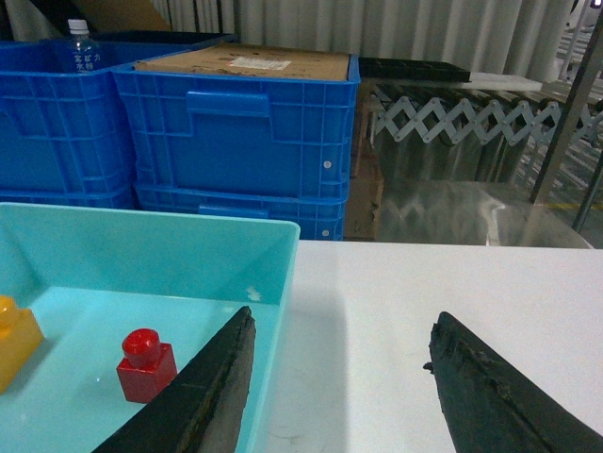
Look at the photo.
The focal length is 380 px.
Which is farther away in this picture, the spot at x=555, y=100 or the shelf near x=564, y=124?
=> spot at x=555, y=100
What's the distance to the spot at x=105, y=316 from the camera position? (in cm)
=> 38.1
What's the distance to the white table near x=451, y=284 from the camera position? (in cm)
=> 46.1
Judging by depth only, is the spot at x=50, y=51 nearer to the viewer than the spot at x=220, y=149? Reply YES or NO.
=> NO.
